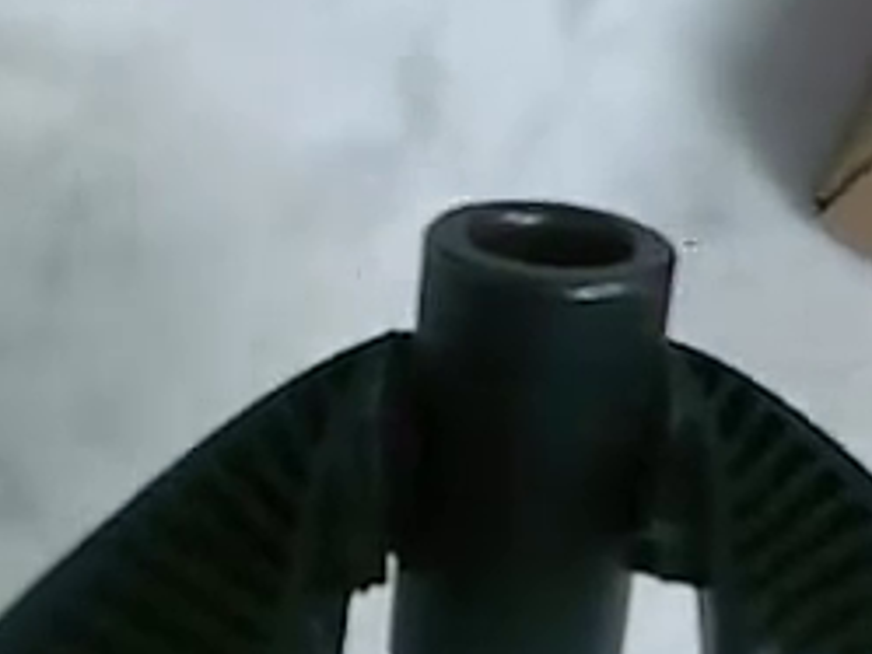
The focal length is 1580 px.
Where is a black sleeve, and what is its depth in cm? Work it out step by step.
Position in the image: (523, 477)
Edges: (403, 451), (661, 472)
Size in pixels = sqrt((661 - 403)**2 + (472 - 451)**2) = 259 px
Physical size ~ 2.1 cm
Depth = focal length * physical size / size in pixels = 1580 * 2.1 / 259 = 12.8 cm
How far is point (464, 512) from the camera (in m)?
0.126
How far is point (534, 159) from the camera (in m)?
0.231
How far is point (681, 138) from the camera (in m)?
0.236
